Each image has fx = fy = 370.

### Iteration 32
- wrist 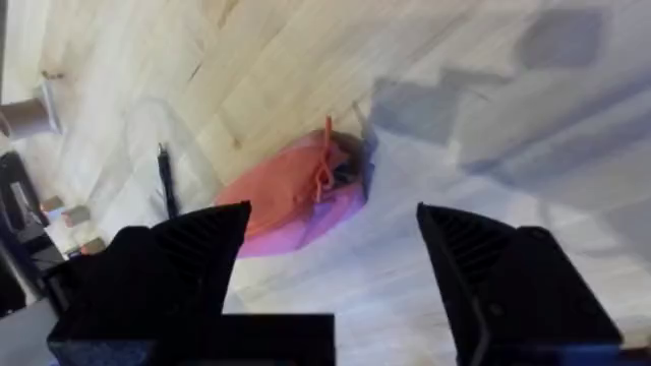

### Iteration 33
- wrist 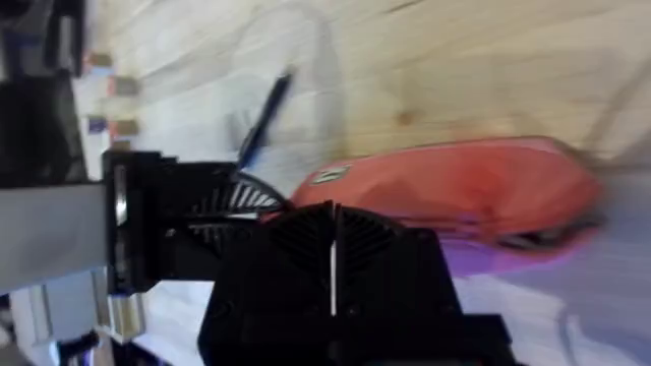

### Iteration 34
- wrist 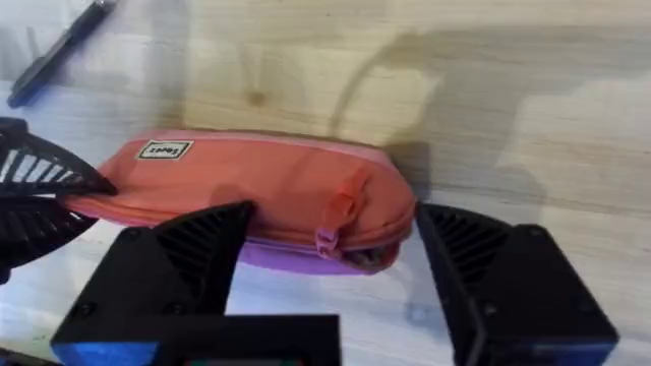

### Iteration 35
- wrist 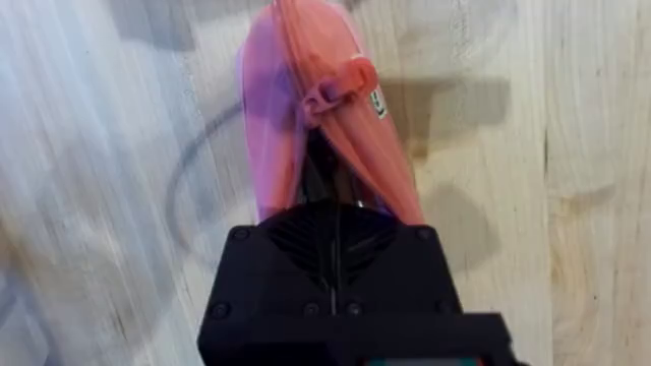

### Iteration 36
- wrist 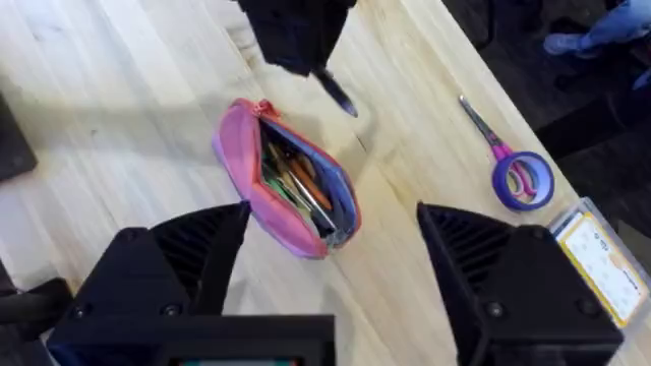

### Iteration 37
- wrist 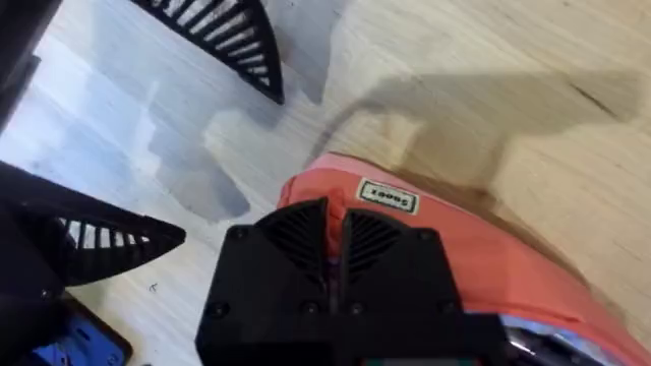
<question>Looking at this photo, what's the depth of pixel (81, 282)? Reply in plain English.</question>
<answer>It's roughly 18cm from the lens.</answer>
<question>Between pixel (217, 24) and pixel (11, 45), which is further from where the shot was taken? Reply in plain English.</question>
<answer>Pixel (217, 24), I'd say.</answer>
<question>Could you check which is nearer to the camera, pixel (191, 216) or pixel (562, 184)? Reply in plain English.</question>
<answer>It's pixel (562, 184).</answer>
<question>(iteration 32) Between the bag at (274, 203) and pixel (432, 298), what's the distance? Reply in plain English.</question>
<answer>roughly 17cm</answer>
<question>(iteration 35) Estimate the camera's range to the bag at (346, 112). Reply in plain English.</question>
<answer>Depth: 18cm.</answer>
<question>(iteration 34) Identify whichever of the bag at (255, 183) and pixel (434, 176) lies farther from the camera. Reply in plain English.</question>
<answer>I think pixel (434, 176).</answer>
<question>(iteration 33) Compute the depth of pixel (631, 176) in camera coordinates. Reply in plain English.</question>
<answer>Roughly 21cm from the viewpoint.</answer>
